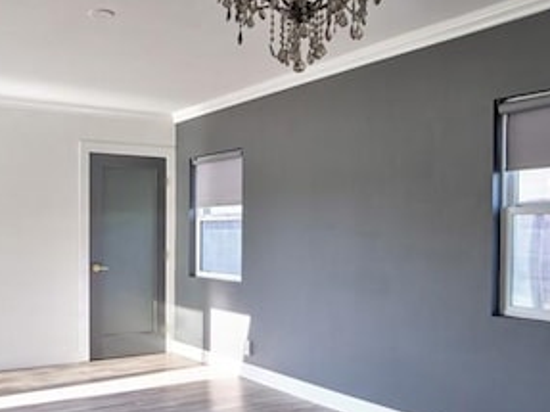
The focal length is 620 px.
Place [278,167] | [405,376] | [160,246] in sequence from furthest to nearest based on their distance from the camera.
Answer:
[160,246] → [278,167] → [405,376]

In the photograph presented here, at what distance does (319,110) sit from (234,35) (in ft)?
3.66

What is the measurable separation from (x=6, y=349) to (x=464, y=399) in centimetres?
399

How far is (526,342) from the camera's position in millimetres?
3510

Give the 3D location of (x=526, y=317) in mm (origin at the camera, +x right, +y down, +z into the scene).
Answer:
(1349, 611, 3572)

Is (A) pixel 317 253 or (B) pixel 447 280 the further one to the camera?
(A) pixel 317 253

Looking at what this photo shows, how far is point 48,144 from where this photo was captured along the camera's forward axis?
581 centimetres

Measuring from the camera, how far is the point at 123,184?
20.7ft

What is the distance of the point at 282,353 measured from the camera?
5100 mm

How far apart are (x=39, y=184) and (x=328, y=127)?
2851 millimetres

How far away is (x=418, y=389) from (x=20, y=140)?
4.08 metres

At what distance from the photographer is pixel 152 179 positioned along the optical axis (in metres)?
6.51

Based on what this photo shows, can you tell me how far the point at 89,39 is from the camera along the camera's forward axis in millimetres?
3881

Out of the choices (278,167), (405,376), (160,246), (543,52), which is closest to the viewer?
(543,52)

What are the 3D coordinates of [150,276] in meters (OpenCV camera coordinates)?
(-1.34, 0.75, 6.47)

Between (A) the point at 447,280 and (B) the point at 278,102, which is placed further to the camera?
(B) the point at 278,102

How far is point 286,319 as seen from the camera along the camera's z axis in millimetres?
5071

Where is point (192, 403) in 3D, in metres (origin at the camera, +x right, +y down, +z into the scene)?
(-0.64, 1.50, 4.64)

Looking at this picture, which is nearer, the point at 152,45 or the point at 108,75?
the point at 152,45

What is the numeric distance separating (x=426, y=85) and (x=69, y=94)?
3144 millimetres

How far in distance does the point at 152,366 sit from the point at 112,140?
229 centimetres

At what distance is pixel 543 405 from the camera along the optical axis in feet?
11.2

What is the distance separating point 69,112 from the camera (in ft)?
19.4
